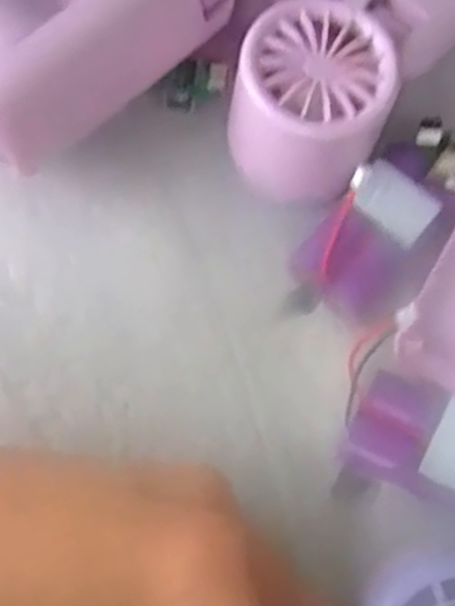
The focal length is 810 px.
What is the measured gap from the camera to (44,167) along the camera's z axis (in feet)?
1.042

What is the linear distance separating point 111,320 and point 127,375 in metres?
0.022

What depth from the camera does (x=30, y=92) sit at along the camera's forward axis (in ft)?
0.921

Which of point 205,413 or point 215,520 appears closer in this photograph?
point 215,520

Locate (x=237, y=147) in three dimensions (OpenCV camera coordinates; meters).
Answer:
(0.003, -0.057, 0.300)

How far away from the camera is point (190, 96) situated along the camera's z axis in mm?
321

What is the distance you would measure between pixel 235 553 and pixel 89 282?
4.95 inches

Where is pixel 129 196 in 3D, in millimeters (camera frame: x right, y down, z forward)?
(-38, -41, 317)

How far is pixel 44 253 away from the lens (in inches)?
12.25

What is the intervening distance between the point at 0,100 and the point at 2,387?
4.00 inches

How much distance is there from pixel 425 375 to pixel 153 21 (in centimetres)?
15.8

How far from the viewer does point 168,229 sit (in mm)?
314

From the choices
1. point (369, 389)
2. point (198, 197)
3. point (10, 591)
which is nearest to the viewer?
point (10, 591)

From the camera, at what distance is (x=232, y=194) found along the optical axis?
0.318 m

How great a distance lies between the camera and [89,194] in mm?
318

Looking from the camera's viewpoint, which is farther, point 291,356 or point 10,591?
point 291,356

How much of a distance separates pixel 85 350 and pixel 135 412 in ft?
0.099

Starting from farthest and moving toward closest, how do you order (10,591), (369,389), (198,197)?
(198,197) → (369,389) → (10,591)

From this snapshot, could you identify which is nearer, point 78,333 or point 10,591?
point 10,591

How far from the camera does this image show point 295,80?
277 millimetres

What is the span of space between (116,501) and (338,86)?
6.13 inches

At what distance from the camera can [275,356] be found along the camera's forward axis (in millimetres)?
310

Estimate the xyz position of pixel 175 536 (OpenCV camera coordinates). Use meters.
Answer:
(-0.015, 0.065, 0.221)
